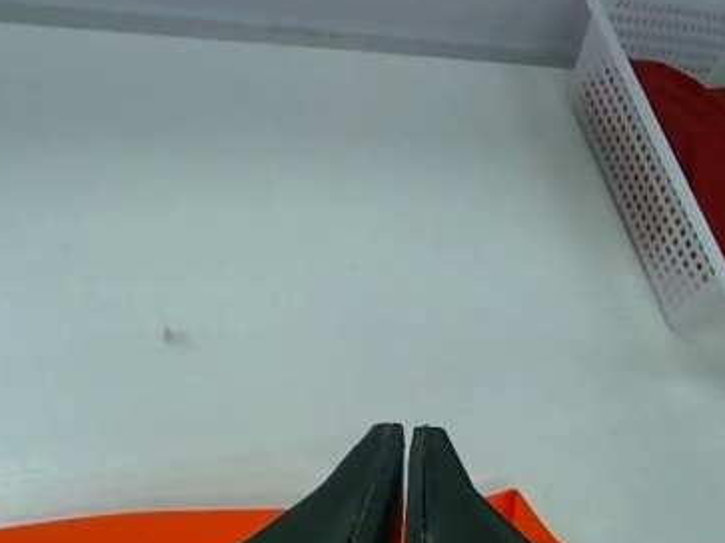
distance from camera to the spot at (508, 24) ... 76.1 centimeters
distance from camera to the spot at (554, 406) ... 56.4 centimeters
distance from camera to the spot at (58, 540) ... 40.4 centimeters
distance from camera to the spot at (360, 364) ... 53.2 centimeters
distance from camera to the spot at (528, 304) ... 60.9 centimeters
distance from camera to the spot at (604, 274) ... 65.3 centimeters
